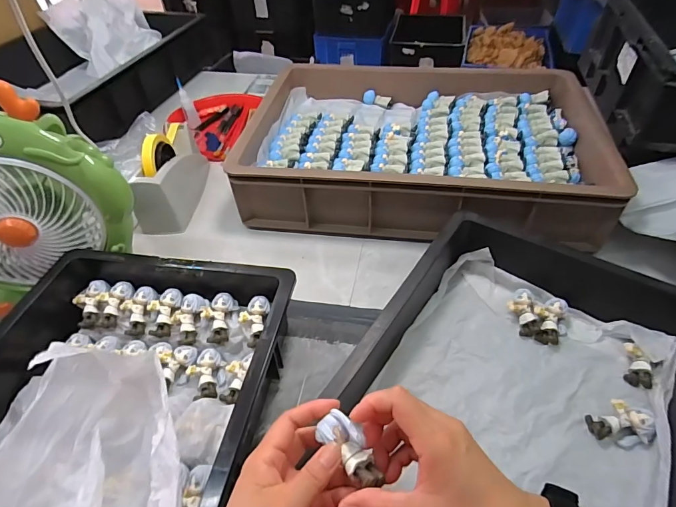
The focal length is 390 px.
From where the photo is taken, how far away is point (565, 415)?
41.2 cm

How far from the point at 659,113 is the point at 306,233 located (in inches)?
20.36

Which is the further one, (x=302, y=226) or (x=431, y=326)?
(x=302, y=226)

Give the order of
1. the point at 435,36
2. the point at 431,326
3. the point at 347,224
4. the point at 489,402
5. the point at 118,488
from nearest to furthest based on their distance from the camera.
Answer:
the point at 118,488
the point at 489,402
the point at 431,326
the point at 347,224
the point at 435,36

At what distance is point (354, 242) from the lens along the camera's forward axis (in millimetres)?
628

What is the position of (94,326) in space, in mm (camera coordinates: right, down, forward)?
(-301, 90, 492)

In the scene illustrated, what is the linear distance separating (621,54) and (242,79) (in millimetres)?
832

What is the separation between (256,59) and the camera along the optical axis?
1478mm

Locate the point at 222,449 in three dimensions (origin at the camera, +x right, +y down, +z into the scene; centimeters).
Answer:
(-9.6, 16.3, 32.7)

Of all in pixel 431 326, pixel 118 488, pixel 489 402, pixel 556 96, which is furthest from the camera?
pixel 556 96

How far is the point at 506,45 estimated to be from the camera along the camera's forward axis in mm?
1811

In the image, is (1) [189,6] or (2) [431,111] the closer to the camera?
(2) [431,111]

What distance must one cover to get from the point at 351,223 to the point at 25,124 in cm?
40.8

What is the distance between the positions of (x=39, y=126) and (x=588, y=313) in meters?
0.666

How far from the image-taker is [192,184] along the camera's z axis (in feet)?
2.306

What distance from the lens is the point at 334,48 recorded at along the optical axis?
6.523ft

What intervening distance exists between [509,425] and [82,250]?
21.58 inches

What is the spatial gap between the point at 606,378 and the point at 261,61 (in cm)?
146.8

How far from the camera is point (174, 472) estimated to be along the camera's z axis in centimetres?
31.8

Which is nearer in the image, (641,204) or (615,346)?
(615,346)

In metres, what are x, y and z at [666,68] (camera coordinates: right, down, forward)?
(0.419, -0.235, 0.499)

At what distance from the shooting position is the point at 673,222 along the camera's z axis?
1.624 feet

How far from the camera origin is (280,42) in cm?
210.6
